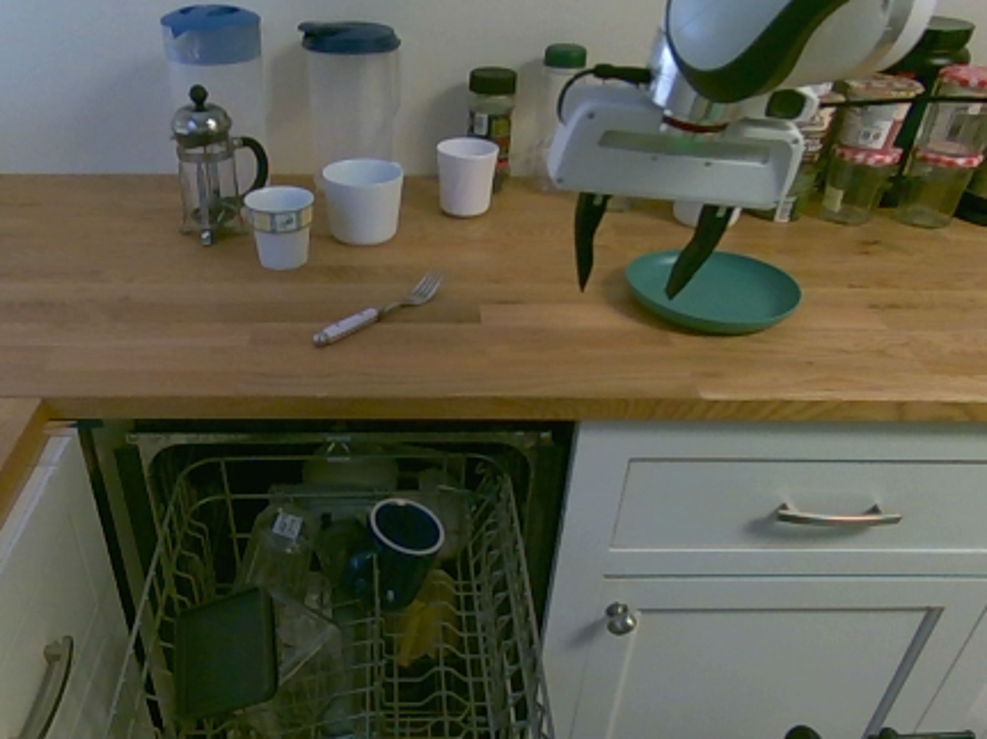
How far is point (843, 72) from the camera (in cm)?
58.4
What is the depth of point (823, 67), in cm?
56.3
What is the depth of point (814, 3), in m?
0.501
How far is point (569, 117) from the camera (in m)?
0.716
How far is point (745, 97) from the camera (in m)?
0.561
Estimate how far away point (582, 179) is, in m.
0.746
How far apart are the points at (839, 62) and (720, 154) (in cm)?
16.5
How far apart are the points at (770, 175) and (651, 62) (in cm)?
14.0
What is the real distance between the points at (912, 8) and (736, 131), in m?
0.154
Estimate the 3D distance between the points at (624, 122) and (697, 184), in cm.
8.5
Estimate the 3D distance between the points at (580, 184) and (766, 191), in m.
0.152
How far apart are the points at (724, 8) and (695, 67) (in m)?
0.038
